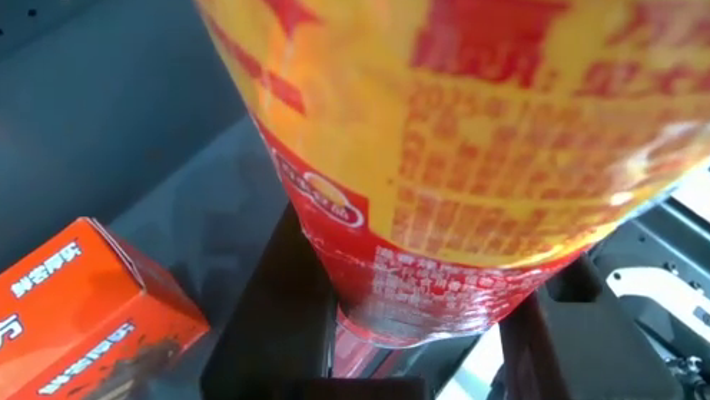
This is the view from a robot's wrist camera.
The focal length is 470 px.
What's the front-to-back distance from the orange carton near (x=45, y=334) to the spot at (x=183, y=142), relative to the camera?
=> 156 millimeters
Find the depth of the spot at (x=118, y=151).
=> 301 millimeters
